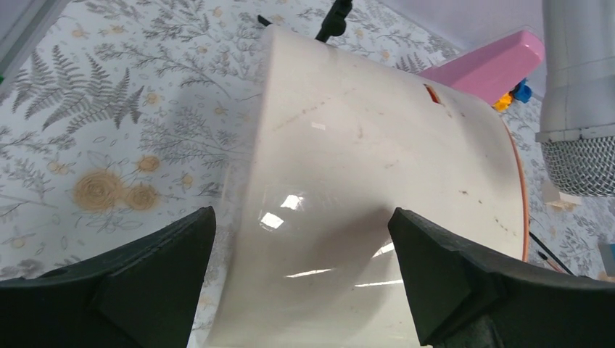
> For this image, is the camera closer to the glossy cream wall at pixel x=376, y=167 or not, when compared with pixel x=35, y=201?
Yes
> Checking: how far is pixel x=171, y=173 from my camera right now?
About 35.6 cm
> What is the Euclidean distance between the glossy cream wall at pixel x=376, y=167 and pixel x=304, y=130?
About 4.1 cm
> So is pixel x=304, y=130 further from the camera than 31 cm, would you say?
No
